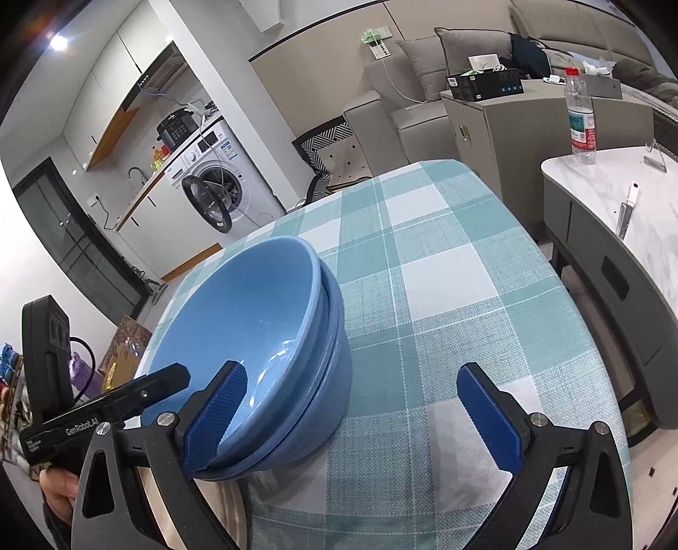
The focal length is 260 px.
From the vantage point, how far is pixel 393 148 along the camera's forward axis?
1.050 metres

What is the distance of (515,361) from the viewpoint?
0.146 metres

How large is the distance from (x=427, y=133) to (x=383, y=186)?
0.827m

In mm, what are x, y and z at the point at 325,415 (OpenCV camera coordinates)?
(-14, 68, 133)

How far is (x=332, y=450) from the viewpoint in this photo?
0.531 feet

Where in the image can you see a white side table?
[615, 203]

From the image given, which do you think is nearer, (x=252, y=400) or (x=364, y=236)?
(x=252, y=400)

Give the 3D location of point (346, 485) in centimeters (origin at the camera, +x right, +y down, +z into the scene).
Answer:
(-0.3, 13.0, 13.9)

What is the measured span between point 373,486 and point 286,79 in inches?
82.06

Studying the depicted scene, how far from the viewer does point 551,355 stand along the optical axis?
0.134 meters

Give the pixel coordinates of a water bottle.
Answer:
(581, 123)

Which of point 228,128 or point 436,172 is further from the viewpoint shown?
point 228,128

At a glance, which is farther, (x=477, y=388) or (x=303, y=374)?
(x=303, y=374)

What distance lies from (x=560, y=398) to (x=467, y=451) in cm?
6.9

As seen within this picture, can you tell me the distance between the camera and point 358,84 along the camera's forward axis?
135.6 cm

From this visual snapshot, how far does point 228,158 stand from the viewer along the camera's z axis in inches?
50.21

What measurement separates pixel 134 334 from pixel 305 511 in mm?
1918

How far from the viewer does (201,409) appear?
0.069 meters

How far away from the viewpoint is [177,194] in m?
1.524
